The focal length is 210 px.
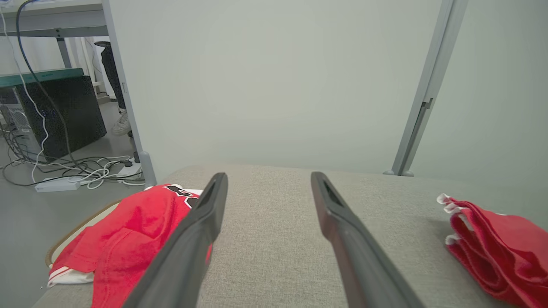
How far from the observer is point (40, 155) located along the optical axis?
1.151 meters

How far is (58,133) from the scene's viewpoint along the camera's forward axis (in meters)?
1.159

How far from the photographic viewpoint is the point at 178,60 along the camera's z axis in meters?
0.668

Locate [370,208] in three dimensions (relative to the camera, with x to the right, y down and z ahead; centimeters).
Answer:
(16.1, 7.5, 35.0)

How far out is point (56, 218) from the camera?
0.853 meters

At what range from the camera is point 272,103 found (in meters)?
0.703

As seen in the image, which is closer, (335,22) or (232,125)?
(335,22)

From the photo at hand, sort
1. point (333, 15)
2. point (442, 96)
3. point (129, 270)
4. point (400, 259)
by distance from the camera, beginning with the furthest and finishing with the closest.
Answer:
point (442, 96)
point (333, 15)
point (400, 259)
point (129, 270)

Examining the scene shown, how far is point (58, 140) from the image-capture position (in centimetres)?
117.2

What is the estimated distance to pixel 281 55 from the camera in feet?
2.086

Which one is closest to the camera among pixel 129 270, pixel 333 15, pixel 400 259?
pixel 129 270

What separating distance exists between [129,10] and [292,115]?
0.598m

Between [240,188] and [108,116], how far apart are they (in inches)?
95.37

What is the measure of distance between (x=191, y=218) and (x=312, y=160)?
2.375ft

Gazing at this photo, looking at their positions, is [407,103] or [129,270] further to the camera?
[407,103]

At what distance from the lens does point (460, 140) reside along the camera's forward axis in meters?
0.690

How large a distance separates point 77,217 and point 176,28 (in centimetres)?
88.2

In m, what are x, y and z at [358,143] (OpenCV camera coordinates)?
(0.296, -0.072, 0.731)

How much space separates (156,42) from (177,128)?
0.284 metres

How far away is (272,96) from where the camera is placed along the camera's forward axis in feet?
2.269

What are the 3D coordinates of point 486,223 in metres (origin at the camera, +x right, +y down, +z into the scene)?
(0.240, 0.068, 0.225)

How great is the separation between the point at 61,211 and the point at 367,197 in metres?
1.236

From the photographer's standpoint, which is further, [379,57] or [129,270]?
[379,57]
